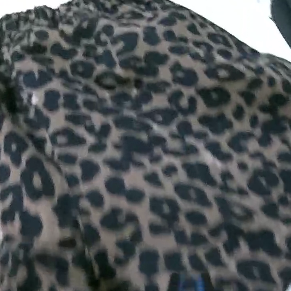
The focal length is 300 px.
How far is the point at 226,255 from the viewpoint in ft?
0.59

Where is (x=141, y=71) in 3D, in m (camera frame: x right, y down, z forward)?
(-0.005, -0.066, 0.260)

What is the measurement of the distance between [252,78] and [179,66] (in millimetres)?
67

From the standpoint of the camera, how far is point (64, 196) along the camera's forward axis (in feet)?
0.63

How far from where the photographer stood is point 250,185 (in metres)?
0.21

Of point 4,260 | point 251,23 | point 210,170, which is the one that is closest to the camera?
point 4,260

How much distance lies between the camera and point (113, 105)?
0.24 meters

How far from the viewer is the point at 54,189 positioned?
0.19 metres

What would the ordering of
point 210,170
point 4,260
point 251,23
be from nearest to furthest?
1. point 4,260
2. point 210,170
3. point 251,23

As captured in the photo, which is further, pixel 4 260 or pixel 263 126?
pixel 263 126

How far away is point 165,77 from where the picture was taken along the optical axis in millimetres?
259

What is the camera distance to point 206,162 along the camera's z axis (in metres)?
0.22

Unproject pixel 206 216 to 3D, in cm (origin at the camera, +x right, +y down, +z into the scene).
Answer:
(4.1, 4.8, 19.5)

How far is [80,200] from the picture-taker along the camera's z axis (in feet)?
0.63

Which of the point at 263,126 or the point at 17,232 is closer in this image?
the point at 17,232

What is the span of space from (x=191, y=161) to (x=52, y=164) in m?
0.10

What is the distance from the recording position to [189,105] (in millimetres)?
250

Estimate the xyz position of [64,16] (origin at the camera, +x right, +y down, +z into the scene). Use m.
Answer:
(-0.087, -0.137, 0.286)

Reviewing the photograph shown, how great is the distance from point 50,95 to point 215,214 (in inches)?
6.32

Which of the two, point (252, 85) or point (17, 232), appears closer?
point (17, 232)

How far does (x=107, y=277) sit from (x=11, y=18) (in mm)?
272

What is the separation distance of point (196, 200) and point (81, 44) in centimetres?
18.0

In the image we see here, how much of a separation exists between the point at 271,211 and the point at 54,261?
155 millimetres
